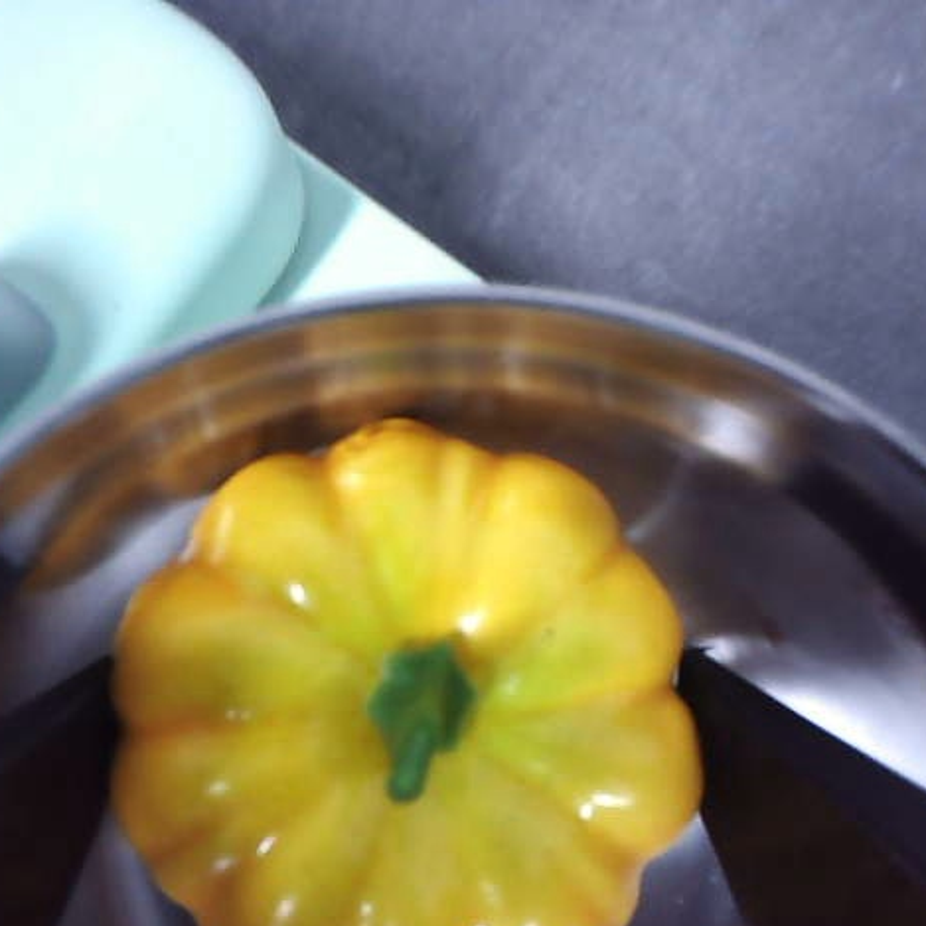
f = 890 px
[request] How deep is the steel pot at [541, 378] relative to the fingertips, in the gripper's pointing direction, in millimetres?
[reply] 6 mm more.
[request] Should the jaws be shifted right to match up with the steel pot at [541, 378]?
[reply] yep
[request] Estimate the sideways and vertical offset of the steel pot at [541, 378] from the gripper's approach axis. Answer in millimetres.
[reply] Move the gripper 17 mm right and 42 mm up.
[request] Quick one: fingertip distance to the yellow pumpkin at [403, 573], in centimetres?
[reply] approx 2.4 cm
